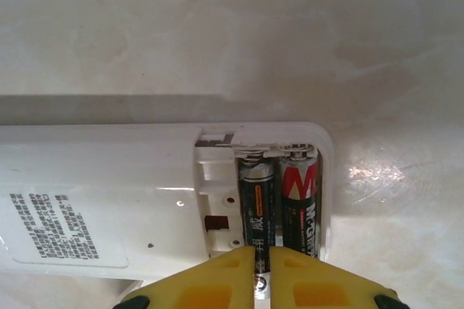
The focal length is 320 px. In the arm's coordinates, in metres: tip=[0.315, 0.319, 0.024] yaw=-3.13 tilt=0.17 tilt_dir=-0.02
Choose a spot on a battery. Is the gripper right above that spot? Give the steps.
Battery: pixel (258, 211)
Where the gripper would land: (270, 225)
Gap right in the picture ≈ -0.001 m
Gap up in the picture ≈ 0.018 m
Picture right, in the arm's axes = (cos(yaw), sin(yaw)) = (cos(-3.13), sin(-3.13)) = (-1.000, -0.012)
Picture up, in the arm's axes = (-sin(yaw), cos(yaw)) = (0.012, -1.000)
Move = gap right × picture right + gap up × picture up = -0.001 × (-1.000, -0.012) + 0.018 × (0.012, -1.000) = (0.001, -0.018) m
Target = tip + move = (0.315, 0.319) + (0.001, -0.018) = (0.316, 0.301) m
Length of the move = √(0.001² + (-0.018)²) = 0.018 m
Lined up (within 0.02 m)? 0.018 < 0.02, so yes
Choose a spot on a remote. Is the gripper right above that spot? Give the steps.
Remote: pixel (106, 195)
Where the gripper would land: (270, 225)
Gap right in the picture ≈ -0.042 m
Gap up in the picture ≈ 0.021 m
Picture right, in the arm's axes = (cos(yaw), sin(yaw)) = (cos(-3.13), sin(-3.13)) = (-1.000, -0.012)
Picture up, in the arm's axes = (-sin(yaw), cos(yaw)) = (0.012, -1.000)
Move = gap right × picture right + gap up × picture up = -0.042 × (-1.000, -0.012) + 0.021 × (0.012, -1.000) = (0.042, -0.020) m
Target = tip + move = (0.315, 0.319) + (0.042, -0.020) = (0.357, 0.299) m
Length of the move = √(0.042² + (-0.020)²) = 0.047 m
Lined up (within 0.02 m)? 0.047 ≥ 0.02, so no
